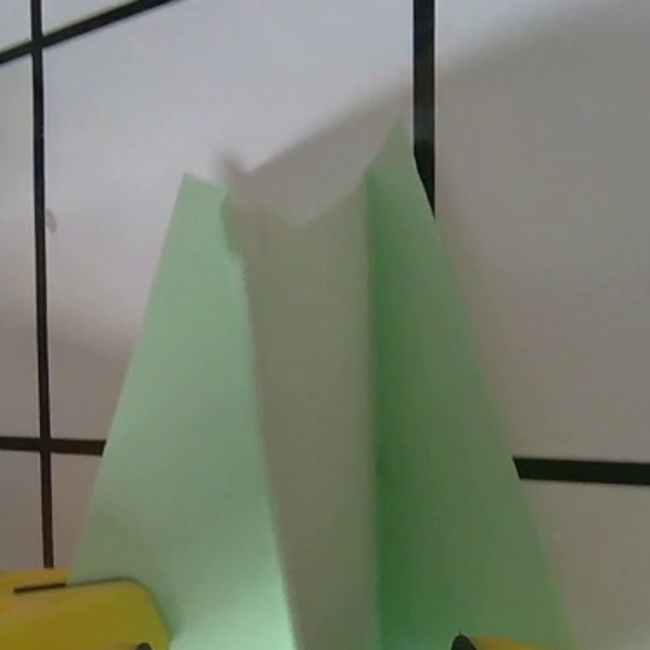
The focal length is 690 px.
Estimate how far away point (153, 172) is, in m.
0.15
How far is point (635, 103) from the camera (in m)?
0.10
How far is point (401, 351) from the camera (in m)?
0.13
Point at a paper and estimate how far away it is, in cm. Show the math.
Position in the image: (354, 527)
Endpoints: (72, 577), (507, 450)
Apparent span = sqrt((507 - 72)^2 + (577 - 450)^2) = 453 px
True span ≈ 8.5 cm
Depth = focal length * true span / apparent span = 690 * 8.5 / 453 = 12.9 cm
